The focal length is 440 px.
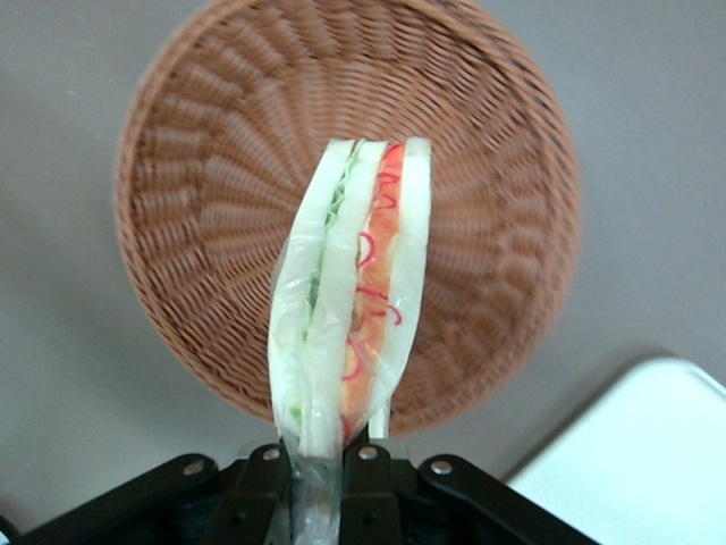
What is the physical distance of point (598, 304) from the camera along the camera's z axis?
31.3cm

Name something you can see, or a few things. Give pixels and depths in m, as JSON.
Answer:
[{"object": "sandwich", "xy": [356, 295], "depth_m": 0.148}, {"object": "basket", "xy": [203, 194], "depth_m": 0.325}]

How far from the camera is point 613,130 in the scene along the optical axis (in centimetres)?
28.6

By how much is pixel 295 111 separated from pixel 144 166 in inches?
4.19

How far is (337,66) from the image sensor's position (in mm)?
287

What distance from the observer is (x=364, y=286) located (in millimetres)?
150

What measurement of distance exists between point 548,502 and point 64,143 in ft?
1.576

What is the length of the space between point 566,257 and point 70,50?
0.376 m

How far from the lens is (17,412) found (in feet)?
1.362

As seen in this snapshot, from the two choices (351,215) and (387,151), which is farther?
(387,151)

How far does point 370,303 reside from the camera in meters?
0.148

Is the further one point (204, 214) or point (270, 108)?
point (204, 214)

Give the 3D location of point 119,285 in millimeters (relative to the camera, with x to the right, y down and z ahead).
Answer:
(-207, 6, 367)

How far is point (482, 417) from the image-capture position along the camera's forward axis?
1.137 feet

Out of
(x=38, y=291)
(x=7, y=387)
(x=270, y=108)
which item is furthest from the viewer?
(x=7, y=387)

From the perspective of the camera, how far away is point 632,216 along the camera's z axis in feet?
0.972

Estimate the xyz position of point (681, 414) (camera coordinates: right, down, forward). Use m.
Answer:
(0.231, 0.100, 0.321)

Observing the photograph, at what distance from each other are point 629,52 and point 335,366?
27.9cm
